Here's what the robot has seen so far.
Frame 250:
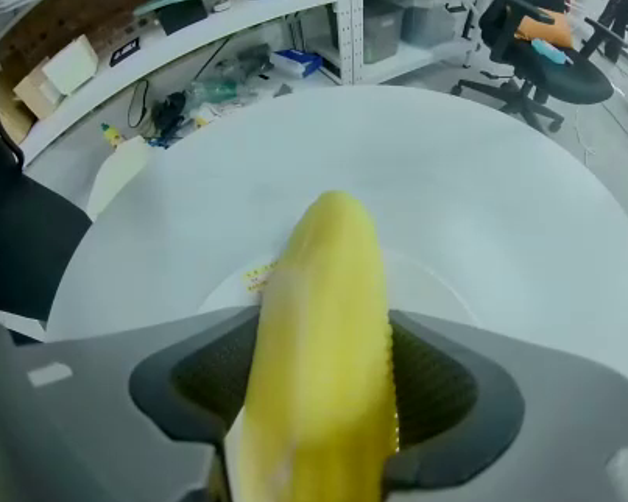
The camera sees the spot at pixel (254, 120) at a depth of 16.6 cm.
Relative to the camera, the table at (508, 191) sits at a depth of 12.7 cm.
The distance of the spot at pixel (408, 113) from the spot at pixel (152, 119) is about 116.8 cm.
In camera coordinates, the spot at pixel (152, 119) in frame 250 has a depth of 83.9 cm.
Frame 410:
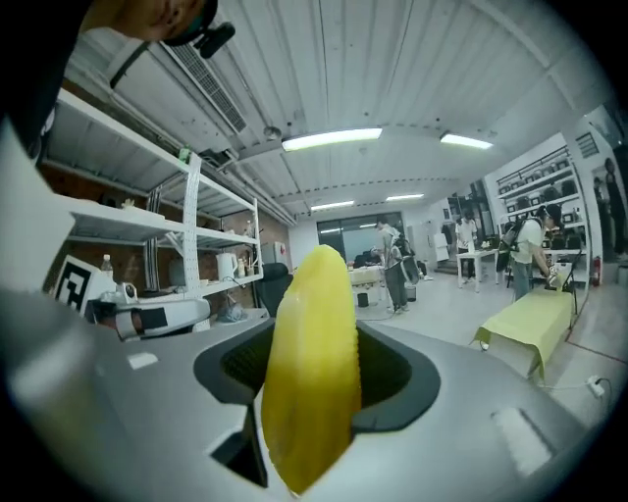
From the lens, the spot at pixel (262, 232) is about 338.1 cm away.
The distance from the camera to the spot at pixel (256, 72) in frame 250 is 89.0 cm.
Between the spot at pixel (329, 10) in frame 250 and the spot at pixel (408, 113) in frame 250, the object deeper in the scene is the spot at pixel (329, 10) in frame 250.
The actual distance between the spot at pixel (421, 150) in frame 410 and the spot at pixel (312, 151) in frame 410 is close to 200.9 cm.
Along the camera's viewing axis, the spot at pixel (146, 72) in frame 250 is 43.9 cm out.
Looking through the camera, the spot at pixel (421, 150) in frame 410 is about 209.5 cm away.
